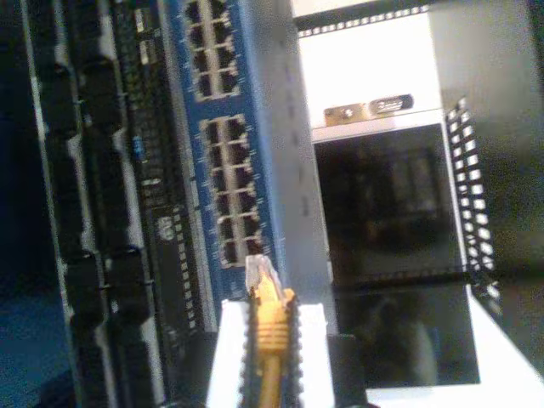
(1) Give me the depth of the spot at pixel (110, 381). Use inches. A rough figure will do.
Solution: Approx. 12 in.
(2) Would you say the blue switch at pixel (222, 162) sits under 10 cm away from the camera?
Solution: No.
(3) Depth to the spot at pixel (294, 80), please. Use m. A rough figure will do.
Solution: Approx. 0.44 m.
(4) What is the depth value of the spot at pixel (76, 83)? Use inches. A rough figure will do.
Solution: Approx. 12 in.
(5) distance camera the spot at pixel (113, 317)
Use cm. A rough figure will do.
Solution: Approx. 30 cm.
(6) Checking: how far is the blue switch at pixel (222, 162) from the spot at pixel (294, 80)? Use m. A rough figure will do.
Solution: Approx. 0.17 m.
